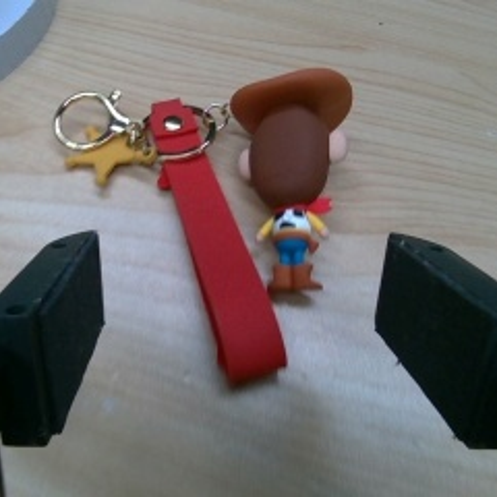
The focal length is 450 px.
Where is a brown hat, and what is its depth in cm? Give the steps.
Position in the image: (315, 88)
Endpoints: (230, 101), (350, 98)
Span in pixels = sqrt((350 - 230)^2 + (101 - 98)^2) = 120 px
Physical span ≈ 3.9 cm
Depth = focal length * physical span / span in pixels = 450 * 3.9 / 120 = 14.6 cm
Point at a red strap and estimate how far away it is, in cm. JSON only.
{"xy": [251, 357], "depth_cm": 12.0}
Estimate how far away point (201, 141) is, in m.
0.168
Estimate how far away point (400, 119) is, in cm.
18.4
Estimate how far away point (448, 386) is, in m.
0.077
